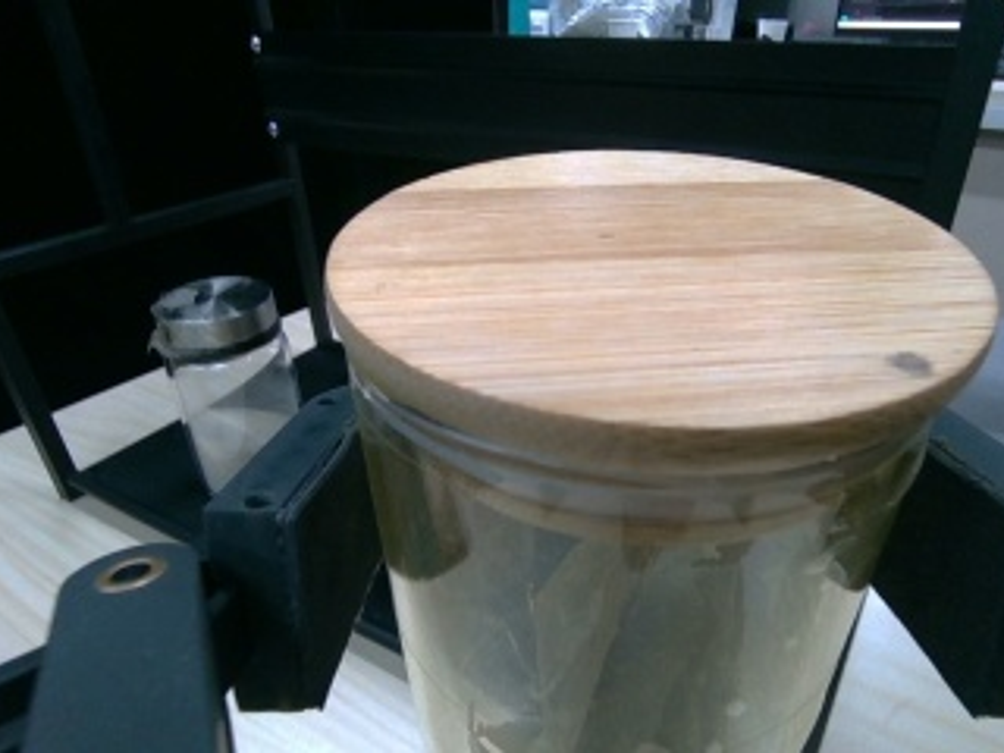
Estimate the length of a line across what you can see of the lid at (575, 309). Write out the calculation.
Physical span ≈ 6.3 cm
Edge pixels: (331, 309), (996, 309)
Apparent span = 996 - 331 = 665 px
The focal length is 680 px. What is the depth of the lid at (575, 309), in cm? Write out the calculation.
Depth = focal length · physical span / apparent span = 680 · 6.3 / 665 = 6.4 cm
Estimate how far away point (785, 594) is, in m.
0.061
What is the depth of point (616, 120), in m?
0.336
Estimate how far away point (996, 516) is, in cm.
7.1
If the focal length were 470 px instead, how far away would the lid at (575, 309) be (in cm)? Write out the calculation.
Depth = focal length · physical span / apparent span = 470 · 6.3 / 665 = 4.5 cm
